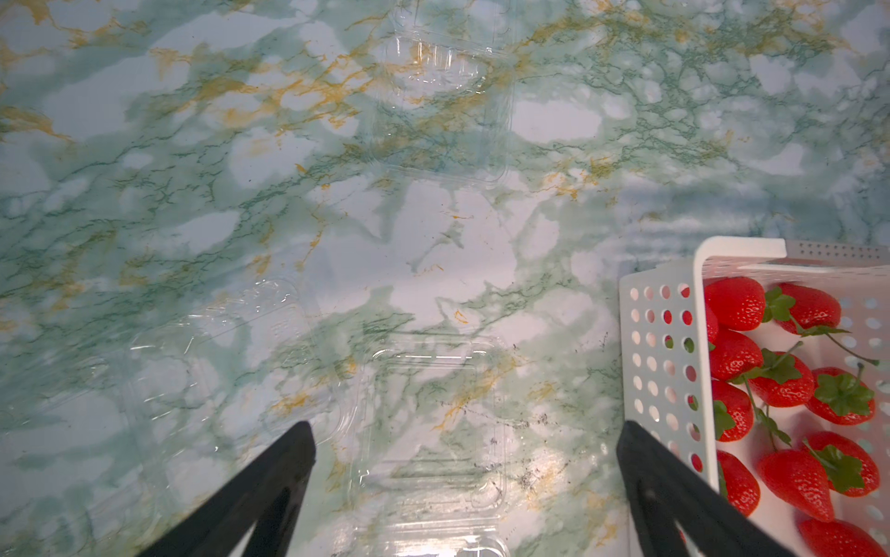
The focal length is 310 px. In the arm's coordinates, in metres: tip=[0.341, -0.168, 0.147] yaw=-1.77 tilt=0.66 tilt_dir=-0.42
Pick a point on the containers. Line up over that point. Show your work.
Containers: pixel (428, 386)
Going straight down, the gripper lands at: (428, 371)
Error right in the image ≈ 0.000 m
Error up in the image ≈ -0.010 m
Image right, in the arm's axes = (cos(yaw), sin(yaw)) = (cos(-1.77), sin(-1.77)) = (-0.198, -0.980)
Image up, in the arm's axes = (-sin(yaw), cos(yaw)) = (0.980, -0.198)
Move = error right · image right + error up · image up = 0.000 · (-0.198, -0.980) + (-0.010) · (0.980, -0.198) = (-0.010, 0.002) m
Target = tip + move = (0.341, -0.168) + (-0.010, 0.002) = (0.331, -0.166) m
Length of the move = √((-0.010)² + 0.002²) = 0.010 m
Lined up before the move (within 0.02 m)? 0.010 < 0.02, so yes
